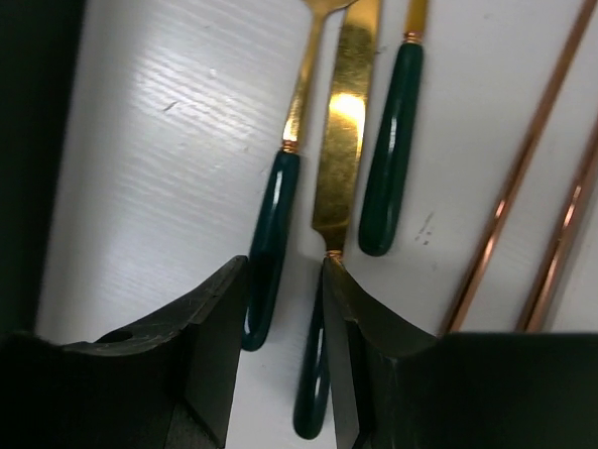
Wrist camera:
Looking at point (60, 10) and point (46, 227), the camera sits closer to point (60, 10).
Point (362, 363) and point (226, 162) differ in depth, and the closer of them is point (362, 363).
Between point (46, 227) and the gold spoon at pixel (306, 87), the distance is 0.128 m.
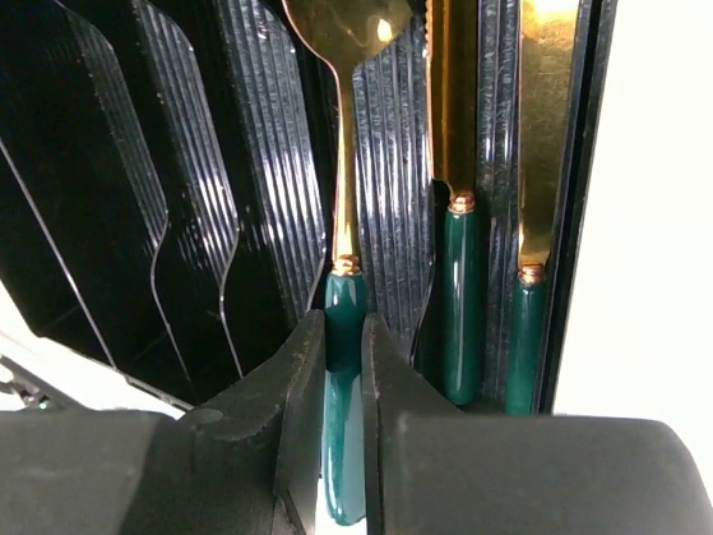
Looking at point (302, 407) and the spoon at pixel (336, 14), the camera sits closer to point (302, 407).
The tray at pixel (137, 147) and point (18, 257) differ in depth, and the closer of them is the tray at pixel (137, 147).
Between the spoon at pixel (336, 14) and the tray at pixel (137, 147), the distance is 0.134 m.
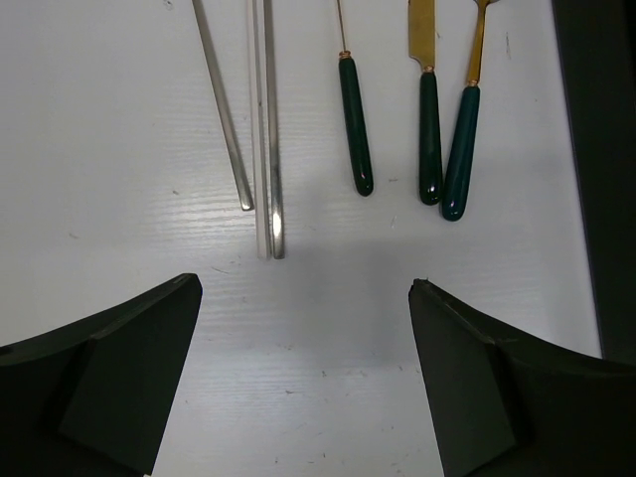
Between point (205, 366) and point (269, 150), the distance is 0.146 m.
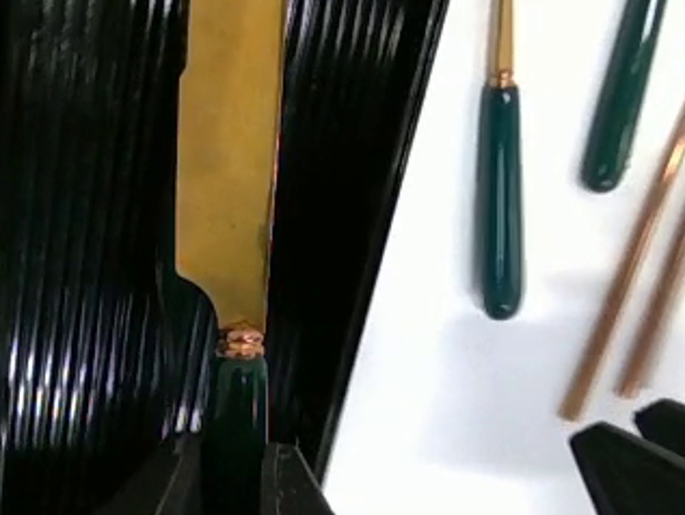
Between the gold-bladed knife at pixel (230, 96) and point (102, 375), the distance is 0.118 m.
